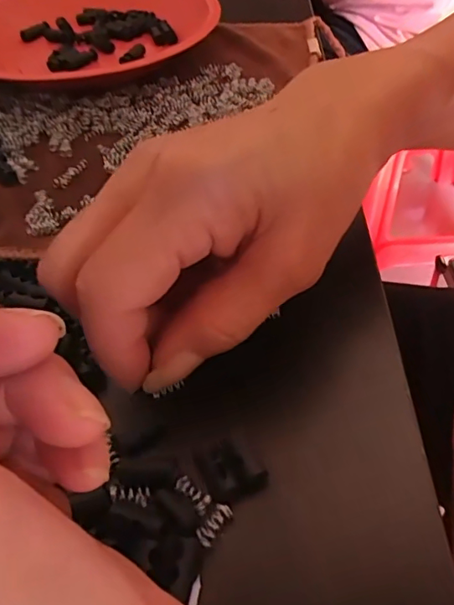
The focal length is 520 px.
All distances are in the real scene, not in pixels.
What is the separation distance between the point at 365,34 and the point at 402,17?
2.26 inches

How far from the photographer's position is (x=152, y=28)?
1.290 feet

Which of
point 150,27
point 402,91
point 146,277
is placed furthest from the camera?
point 150,27

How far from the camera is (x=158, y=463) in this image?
18.4 cm

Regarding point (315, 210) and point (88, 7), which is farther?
point (88, 7)

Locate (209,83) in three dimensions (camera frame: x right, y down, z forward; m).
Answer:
(-0.011, -0.148, 0.341)

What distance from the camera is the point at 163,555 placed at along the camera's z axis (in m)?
0.163

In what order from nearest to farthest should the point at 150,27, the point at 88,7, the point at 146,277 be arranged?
the point at 146,277
the point at 150,27
the point at 88,7

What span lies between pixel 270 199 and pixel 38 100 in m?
0.251

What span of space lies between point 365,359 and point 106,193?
0.144 m

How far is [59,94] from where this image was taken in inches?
13.47

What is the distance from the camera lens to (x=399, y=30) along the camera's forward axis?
735mm

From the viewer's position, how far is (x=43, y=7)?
434 millimetres

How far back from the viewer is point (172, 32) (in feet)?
1.272

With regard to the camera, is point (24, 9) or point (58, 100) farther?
point (24, 9)

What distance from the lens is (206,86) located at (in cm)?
33.7

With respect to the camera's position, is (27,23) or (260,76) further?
(27,23)

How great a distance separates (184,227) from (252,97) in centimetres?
21.1

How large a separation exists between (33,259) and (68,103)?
148 millimetres

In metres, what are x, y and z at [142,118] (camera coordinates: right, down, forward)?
(-0.052, -0.115, 0.321)

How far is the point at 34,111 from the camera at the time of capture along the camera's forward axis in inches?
13.19

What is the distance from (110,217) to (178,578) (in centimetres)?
10.7

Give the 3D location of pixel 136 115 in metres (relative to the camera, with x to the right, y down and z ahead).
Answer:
(-0.056, -0.118, 0.323)
